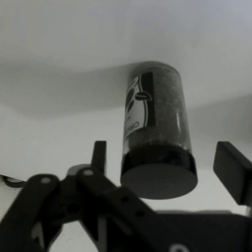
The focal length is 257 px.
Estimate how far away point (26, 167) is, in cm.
32.6
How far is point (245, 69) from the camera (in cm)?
18.9
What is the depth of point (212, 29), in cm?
16.7
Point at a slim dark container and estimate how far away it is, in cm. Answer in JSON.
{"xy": [158, 131], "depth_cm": 14.8}
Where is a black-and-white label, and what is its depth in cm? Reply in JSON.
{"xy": [143, 105], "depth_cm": 16.4}
